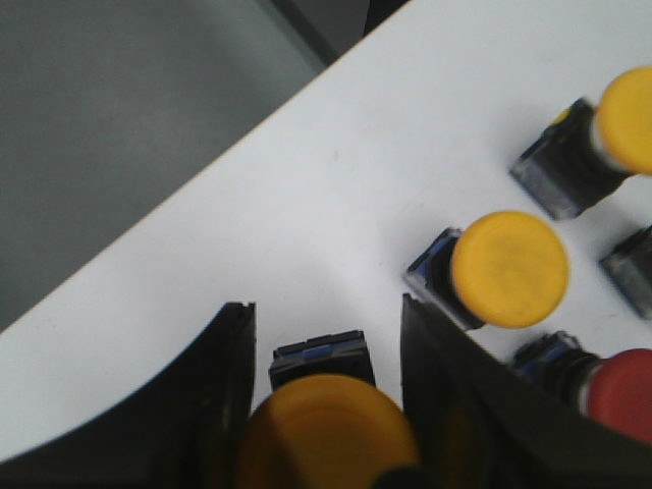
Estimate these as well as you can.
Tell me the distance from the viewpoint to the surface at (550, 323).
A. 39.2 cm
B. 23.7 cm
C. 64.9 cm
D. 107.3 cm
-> B
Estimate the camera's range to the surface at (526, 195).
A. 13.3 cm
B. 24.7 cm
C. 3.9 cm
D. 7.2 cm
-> B
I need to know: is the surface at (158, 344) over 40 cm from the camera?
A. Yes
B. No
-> B
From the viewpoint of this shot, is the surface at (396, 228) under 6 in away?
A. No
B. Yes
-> A
